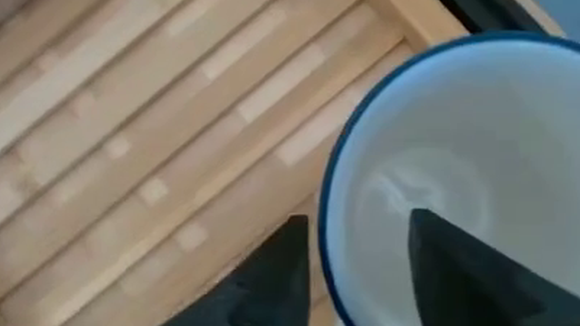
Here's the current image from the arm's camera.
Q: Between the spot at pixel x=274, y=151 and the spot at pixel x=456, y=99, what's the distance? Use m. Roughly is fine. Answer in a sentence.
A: The estimated distance from the spot at pixel x=456, y=99 to the spot at pixel x=274, y=151 is 0.10m.
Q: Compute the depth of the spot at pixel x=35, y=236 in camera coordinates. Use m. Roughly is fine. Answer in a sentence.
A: The spot at pixel x=35, y=236 appears at a camera distance of 0.21m.
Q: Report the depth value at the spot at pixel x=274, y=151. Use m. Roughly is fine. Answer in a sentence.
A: Looking through the camera, the spot at pixel x=274, y=151 is about 0.21m away.
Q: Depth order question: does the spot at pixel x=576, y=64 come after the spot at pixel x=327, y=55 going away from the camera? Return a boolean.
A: false
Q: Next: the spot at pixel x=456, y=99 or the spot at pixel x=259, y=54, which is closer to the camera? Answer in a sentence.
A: Between the spot at pixel x=259, y=54 and the spot at pixel x=456, y=99, the nearer to the camera turns out to be the spot at pixel x=456, y=99.
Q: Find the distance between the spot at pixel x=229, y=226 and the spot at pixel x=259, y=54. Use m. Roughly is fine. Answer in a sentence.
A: The segment joining the spot at pixel x=229, y=226 and the spot at pixel x=259, y=54 has a length of 0.08m.
